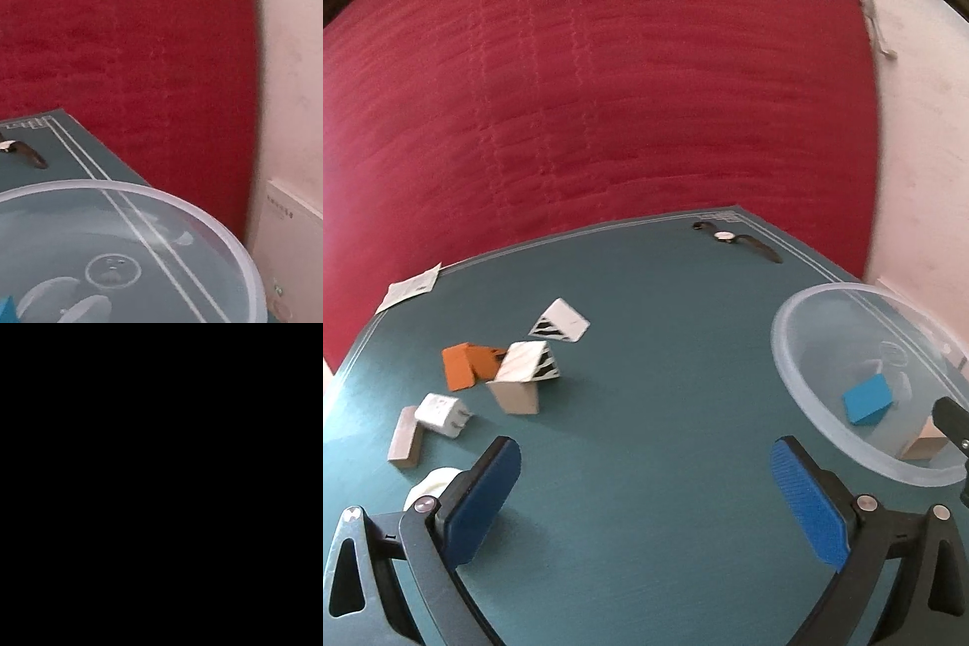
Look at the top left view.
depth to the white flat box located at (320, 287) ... 71 cm
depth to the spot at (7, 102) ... 59 cm
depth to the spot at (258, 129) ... 89 cm
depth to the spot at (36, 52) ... 59 cm
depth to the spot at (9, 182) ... 34 cm
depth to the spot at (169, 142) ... 77 cm
